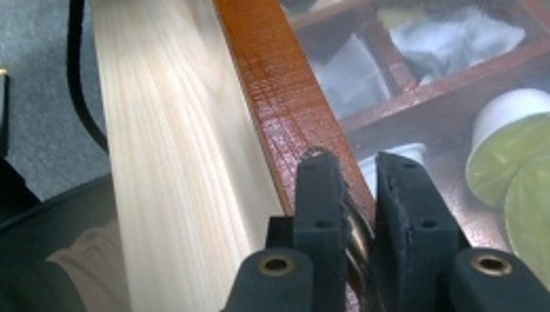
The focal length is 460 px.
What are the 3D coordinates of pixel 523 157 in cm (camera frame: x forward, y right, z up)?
(15.8, 9.0, 0.0)

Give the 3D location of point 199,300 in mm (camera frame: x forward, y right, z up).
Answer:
(217, -35, -68)

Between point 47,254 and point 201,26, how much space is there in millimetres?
251

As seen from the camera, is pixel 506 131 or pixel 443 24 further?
pixel 443 24

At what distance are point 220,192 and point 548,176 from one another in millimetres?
155

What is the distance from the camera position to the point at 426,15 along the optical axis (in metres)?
0.195

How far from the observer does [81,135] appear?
4.121 ft

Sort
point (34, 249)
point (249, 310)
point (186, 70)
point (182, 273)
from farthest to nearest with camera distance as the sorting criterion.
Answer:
point (34, 249), point (186, 70), point (182, 273), point (249, 310)

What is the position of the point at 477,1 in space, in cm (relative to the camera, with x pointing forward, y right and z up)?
(19.5, 8.9, 6.8)

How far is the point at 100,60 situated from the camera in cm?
32.6

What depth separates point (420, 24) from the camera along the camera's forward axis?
0.193 m

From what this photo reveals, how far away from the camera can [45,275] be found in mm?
329

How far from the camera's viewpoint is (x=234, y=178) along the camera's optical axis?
0.808 feet

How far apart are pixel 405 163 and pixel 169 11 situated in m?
0.272

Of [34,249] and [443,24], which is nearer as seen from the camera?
[443,24]

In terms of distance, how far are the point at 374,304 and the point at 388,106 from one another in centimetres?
9.6

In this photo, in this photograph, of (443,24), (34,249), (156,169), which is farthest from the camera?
(34,249)

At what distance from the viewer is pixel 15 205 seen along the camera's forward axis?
484 millimetres

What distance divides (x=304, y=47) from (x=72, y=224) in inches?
12.71

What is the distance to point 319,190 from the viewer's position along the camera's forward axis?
0.301 ft

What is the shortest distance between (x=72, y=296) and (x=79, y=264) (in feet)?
0.093

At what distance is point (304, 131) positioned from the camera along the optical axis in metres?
0.162

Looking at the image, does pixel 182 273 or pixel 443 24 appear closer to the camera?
pixel 443 24
